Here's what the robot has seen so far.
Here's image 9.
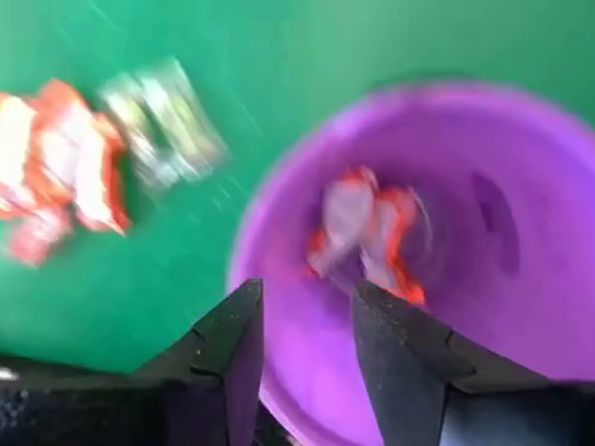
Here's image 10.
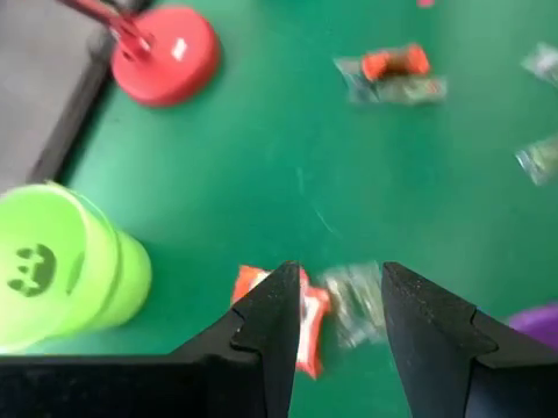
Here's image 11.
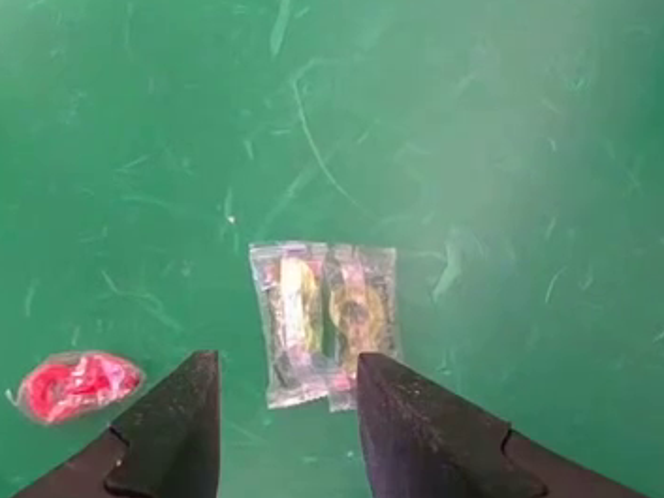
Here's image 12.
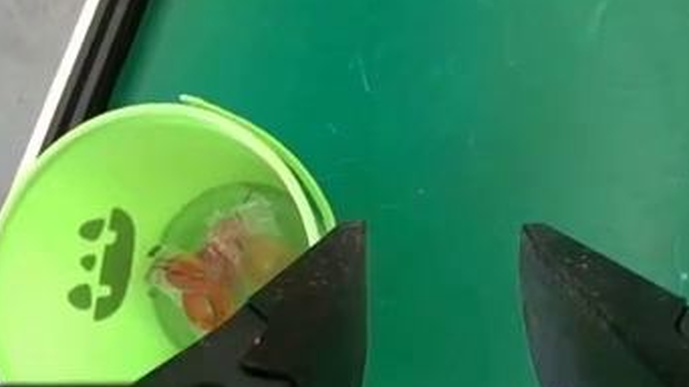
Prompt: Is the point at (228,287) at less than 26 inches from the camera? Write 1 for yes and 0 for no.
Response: 1

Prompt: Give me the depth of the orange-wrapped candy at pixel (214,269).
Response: I'd estimate 14.3 inches.

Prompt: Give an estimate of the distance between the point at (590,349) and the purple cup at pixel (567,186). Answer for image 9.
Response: Close to 2.8 inches.

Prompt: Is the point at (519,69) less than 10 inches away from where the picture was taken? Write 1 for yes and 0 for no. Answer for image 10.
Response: 0

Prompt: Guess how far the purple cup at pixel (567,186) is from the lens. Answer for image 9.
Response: I'd say 6.7 inches.

